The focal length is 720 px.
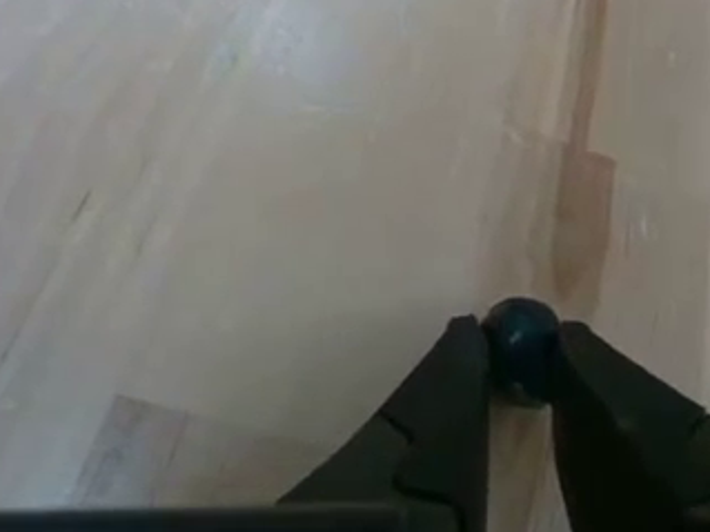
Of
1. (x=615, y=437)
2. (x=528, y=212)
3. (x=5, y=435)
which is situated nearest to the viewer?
(x=615, y=437)

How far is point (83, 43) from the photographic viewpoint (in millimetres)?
116

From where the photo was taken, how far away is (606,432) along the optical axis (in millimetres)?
77

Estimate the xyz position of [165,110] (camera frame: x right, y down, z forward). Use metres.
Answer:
(-0.028, -0.024, 0.114)

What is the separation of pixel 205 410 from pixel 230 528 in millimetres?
66

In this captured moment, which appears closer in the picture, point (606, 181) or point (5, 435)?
point (5, 435)

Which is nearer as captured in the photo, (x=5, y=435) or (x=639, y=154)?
(x=5, y=435)

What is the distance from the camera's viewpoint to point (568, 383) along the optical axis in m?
0.088

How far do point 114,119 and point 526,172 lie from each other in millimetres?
65

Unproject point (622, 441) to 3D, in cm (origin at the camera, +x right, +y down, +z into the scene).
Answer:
(2.7, 1.8, 7.2)

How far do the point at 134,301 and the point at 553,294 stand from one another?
6.2 centimetres

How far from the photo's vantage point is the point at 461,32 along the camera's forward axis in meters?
0.129

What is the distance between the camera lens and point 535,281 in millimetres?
115

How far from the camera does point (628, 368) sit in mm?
86

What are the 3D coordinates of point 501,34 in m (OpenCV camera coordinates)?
(0.027, -0.042, 0.130)

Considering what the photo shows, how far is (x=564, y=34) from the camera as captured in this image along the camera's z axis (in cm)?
13.2

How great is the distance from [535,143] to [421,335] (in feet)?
0.133

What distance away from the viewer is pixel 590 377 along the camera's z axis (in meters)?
0.084

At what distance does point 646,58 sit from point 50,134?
10.4 centimetres

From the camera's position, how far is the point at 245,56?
120 millimetres

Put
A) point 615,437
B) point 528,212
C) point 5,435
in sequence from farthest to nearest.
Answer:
point 528,212 > point 5,435 > point 615,437

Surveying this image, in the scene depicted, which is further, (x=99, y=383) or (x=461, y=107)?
(x=461, y=107)
